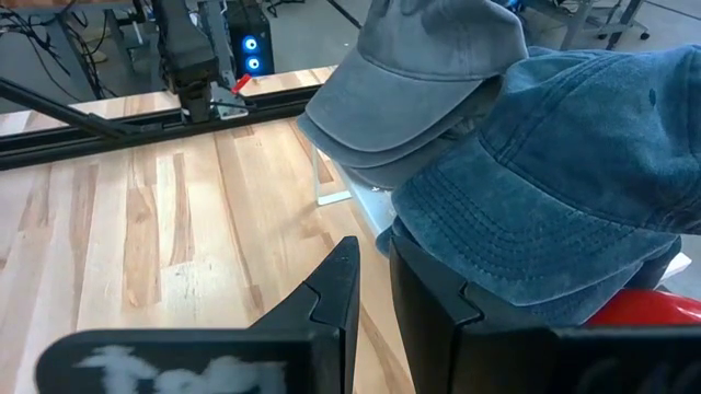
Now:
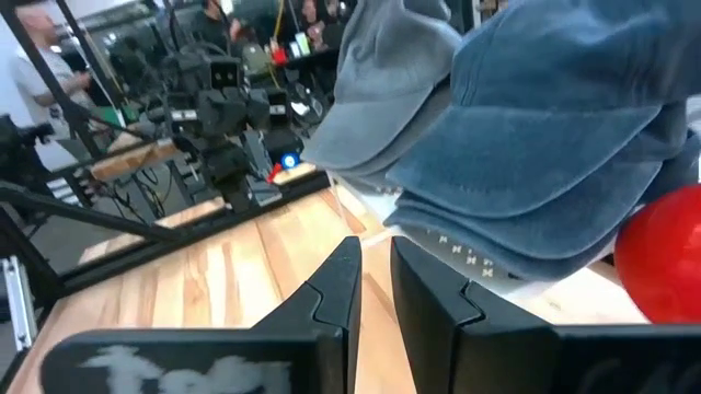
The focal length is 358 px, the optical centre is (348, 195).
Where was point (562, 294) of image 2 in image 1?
hidden
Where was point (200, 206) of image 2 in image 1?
[150, 97]
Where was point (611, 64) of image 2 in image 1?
[663, 196]
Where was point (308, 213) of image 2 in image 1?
[274, 143]
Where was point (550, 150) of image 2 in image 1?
[568, 252]
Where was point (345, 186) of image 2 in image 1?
[332, 159]
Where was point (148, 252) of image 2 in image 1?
[83, 144]
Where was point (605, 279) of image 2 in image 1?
hidden
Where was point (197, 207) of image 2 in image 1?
[145, 97]
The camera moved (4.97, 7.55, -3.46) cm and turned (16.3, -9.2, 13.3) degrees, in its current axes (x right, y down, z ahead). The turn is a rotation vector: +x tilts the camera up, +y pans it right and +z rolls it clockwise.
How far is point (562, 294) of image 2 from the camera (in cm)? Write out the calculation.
In image 1: hidden, so can't triangulate
Depth by eye ≈ 38.8 cm
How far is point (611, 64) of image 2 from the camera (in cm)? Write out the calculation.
In image 1: (663, 196)
Lens distortion: small
Corrected for the turn = (663, 196) rotated by (-16.3, 9.2, -13.3) degrees = (790, 213)
Parallax in x = 790 − 611 = 179 px
Pixels from centre = 790 − 348 = 442 px
Depth = (focal length × move right − pixels from centre × move ahead) / parallax = (358 × 4.97 − 442 × (-3.46)) / 179 = (1779.26 − (-1529.32)) / 179 = 3308.58 / 179 = 18.5 cm
